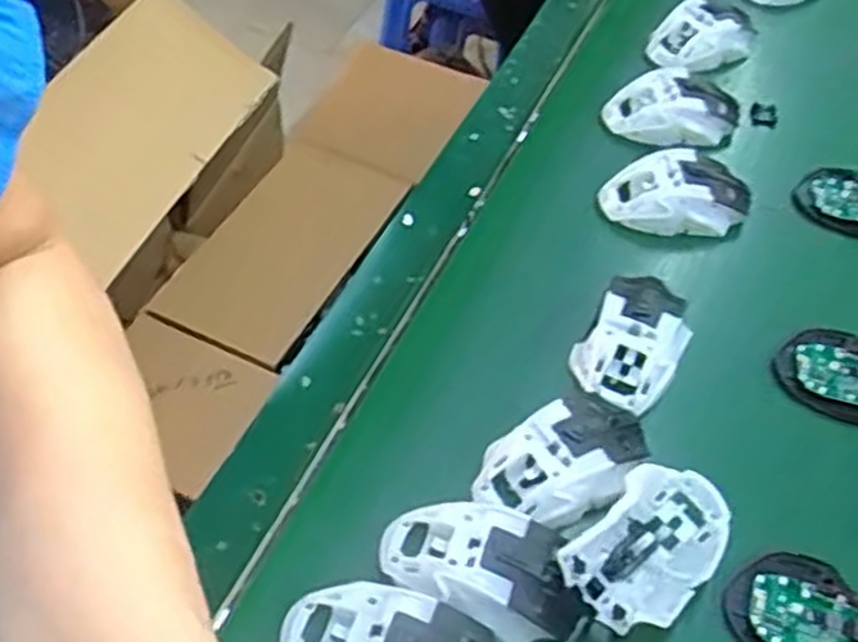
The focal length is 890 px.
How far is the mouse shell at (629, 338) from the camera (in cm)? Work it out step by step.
Opposite edges: (662, 282), (595, 395)
True span ~ 9.0 cm
Span in pixels = sqrt((662 - 595)**2 + (395 - 282)**2) = 131 px
Depth = focal length * true span / span in pixels = 890 * 9.0 / 131 = 61.1 cm
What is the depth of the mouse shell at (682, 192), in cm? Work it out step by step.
Opposite edges: (597, 193), (750, 197)
True span ~ 11.9 cm
Span in pixels = sqrt((750 - 597)**2 + (197 - 193)**2) = 153 px
Depth = focal length * true span / span in pixels = 890 * 11.9 / 153 = 69.2 cm
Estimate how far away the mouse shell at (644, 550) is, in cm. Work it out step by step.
Opposite edges: (716, 487), (595, 620)
True span ~ 10.2 cm
Span in pixels = sqrt((716 - 595)**2 + (620 - 487)**2) = 180 px
Depth = focal length * true span / span in pixels = 890 * 10.2 / 180 = 50.4 cm
